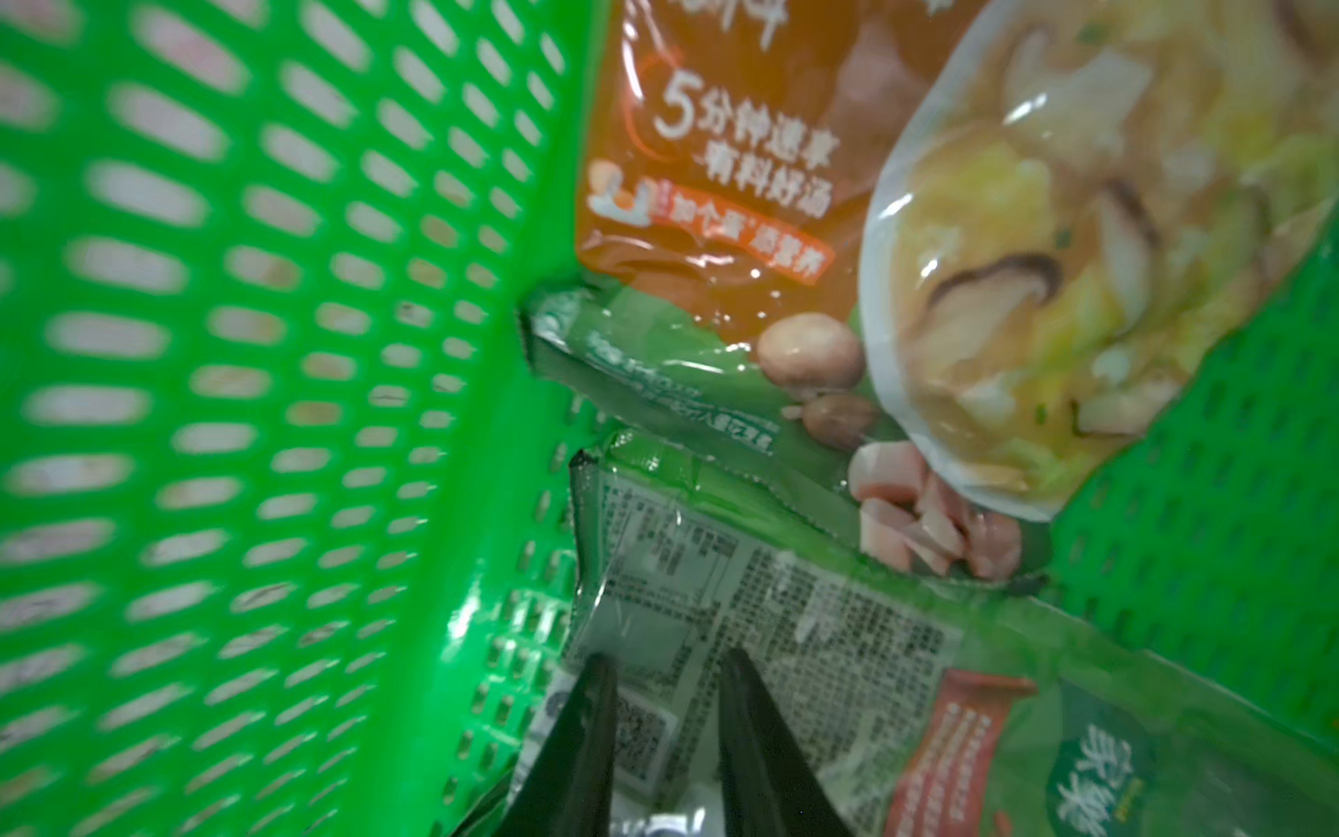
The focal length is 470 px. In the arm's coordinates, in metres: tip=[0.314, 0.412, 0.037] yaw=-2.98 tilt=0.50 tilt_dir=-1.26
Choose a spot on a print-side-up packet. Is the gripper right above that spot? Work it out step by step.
Print-side-up packet: pixel (761, 622)
Spot straight below the gripper: (666, 676)
Error right in the image ≈ 0.019 m
Error up in the image ≈ 0.012 m
Image right, in the arm's axes = (cos(yaw), sin(yaw)) = (cos(-2.98), sin(-2.98)) = (-0.987, -0.161)
Image up, in the arm's axes = (-sin(yaw), cos(yaw)) = (0.161, -0.987)
Move = error right × image right + error up × image up = 0.019 × (-0.987, -0.161) + 0.012 × (0.161, -0.987) = (-0.017, -0.015) m
New position = tip + move = (0.314, 0.412) + (-0.017, -0.015) = (0.297, 0.397) m
Length of the move = √((-0.017)² + (-0.015)²) = 0.023 m
Lined up (within 0.02 m)? 0.023 ≥ 0.02, so no
